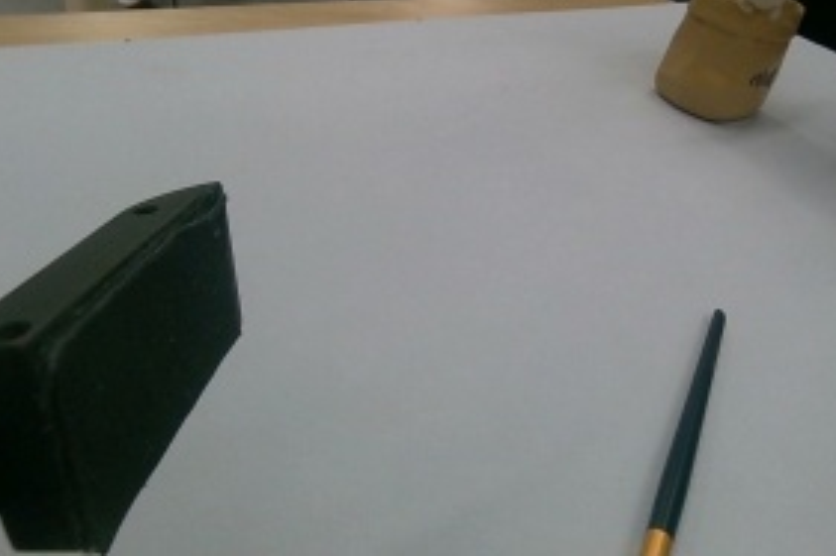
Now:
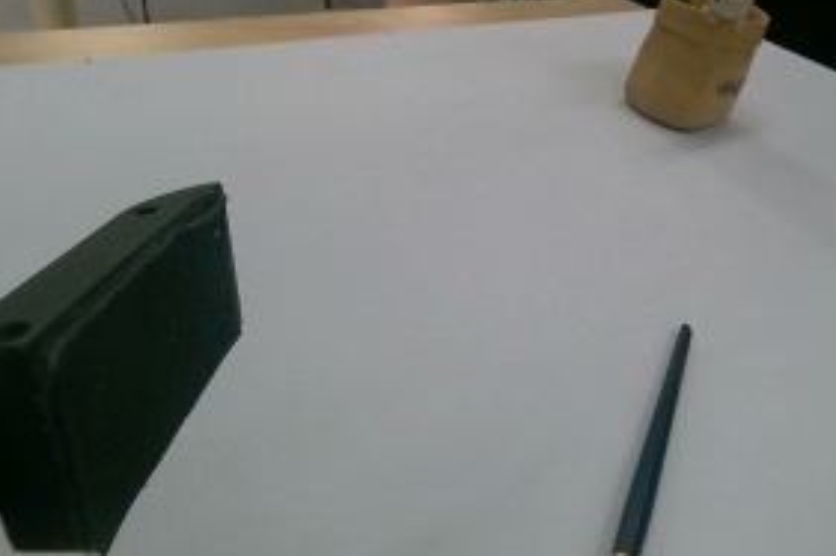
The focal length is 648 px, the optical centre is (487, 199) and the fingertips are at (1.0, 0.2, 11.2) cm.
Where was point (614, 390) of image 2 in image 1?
[646, 375]
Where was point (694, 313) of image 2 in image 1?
[726, 301]
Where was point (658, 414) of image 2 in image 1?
[692, 399]
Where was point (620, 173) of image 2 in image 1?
[650, 162]
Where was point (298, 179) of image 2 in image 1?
[324, 162]
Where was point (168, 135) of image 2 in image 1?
[197, 114]
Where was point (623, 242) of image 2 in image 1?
[653, 230]
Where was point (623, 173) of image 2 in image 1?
[653, 162]
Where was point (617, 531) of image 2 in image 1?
[650, 515]
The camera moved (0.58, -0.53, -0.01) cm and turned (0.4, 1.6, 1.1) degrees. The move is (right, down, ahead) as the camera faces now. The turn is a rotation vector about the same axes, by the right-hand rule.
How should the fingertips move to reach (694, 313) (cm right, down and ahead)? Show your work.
Match in image 1: (726, 301)
Lens distortion: small
With the camera's turn undone = (726, 301) rotated by (-0.4, -1.6, -1.1) degrees = (708, 300)
Disparity in x = 708 - 694 = 14 px
Pixels from centre = 708 - 487 = 221 px
Depth = (focal length * move right - pixels from centre * move ahead) / disparity = (648 * 0.58 - 221 * (-0.01)) / 14 = (375.84 - (-2.21)) / 14 = 378.05 / 14 = 27.0 cm
Right of the camera = (x - centre x) * depth / focal length = (694 - 487) * 27.0 / 648 = 8.6 cm
Down from the camera = (y - centre y) * depth / focal length = (313 - 199) * 27.0 / 648 = 4.8 cm
From the fingertips = (right, down, depth) - fingertips = (8.6, 4.8, 27.0) - (1.0, 0.2, 11.2) = (7.6, 4.6, 15.8) cm
If I closed now, would that point be between the fingertips? no
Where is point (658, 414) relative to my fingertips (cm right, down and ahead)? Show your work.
Match in image 1: (692, 399)
Lens distortion: small
With the camera's turn undone = (692, 399) rotated by (-0.4, -1.6, -1.1) degrees = (676, 398)
Disparity in x = 676 - 658 = 18 px
Pixels from centre = 676 - 487 = 189 px
Depth = (focal length * move right - pixels from centre * move ahead) / disparity = (648 * 0.58 - 189 * (-0.01)) / 18 = (375.84 - (-1.89)) / 18 = 377.73 / 18 = 21.0 cm
Right of the camera = (x - centre x) * depth / focal length = (658 - 487) * 21.0 / 648 = 5.5 cm
Down from the camera = (y - centre y) * depth / focal length = (414 - 199) * 21.0 / 648 = 7.0 cm
From the fingertips = (right, down, depth) - fingertips = (5.5, 7.0, 21.0) - (1.0, 0.2, 11.2) = (4.5, 6.8, 9.8) cm
If I closed now, would that point be between the fingertips? no
